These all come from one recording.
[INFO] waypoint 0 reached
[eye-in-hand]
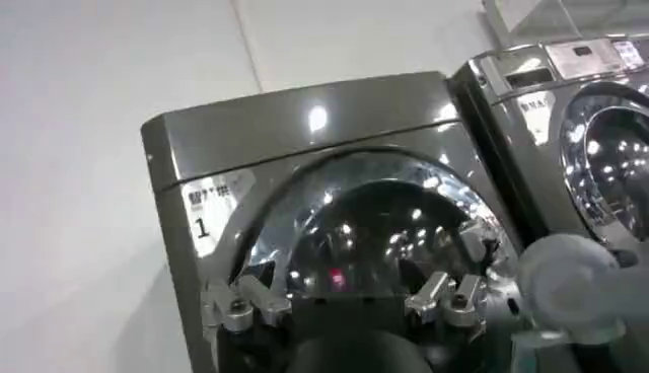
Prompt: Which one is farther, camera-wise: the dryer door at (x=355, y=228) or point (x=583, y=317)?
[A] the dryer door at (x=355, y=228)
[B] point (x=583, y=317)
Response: A

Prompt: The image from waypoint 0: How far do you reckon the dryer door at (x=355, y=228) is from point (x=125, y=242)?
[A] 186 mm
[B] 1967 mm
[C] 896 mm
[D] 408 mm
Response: C

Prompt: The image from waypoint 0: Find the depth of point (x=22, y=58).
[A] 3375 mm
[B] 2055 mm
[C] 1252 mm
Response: C

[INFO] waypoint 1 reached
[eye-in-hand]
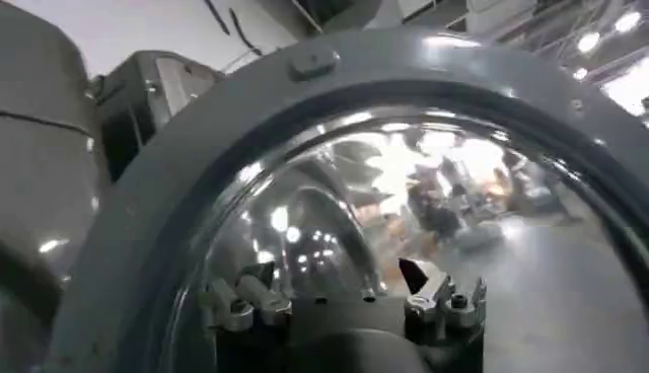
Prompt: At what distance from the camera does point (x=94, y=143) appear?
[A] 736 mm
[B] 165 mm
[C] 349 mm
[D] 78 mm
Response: C

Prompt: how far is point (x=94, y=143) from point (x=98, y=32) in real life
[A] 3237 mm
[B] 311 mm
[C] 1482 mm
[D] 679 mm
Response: C

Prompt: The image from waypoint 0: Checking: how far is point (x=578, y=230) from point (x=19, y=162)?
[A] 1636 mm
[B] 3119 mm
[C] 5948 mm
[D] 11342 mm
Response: A

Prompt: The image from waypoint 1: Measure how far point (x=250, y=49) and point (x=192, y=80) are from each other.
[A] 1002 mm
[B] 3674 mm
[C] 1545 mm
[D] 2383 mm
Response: D

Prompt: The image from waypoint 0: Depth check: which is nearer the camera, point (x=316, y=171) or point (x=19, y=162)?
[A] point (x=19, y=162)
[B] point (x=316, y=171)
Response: B

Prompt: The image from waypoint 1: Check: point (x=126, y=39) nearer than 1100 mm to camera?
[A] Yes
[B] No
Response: B

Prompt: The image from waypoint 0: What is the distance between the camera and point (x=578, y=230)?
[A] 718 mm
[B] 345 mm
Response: A

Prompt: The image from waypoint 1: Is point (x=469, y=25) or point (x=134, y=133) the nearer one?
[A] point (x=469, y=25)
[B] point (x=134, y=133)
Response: B

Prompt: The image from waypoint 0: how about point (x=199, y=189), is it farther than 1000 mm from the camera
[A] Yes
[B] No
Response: B

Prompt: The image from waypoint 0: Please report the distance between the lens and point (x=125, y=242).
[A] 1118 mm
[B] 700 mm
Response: A

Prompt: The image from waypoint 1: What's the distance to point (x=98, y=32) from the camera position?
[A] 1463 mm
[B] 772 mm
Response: A

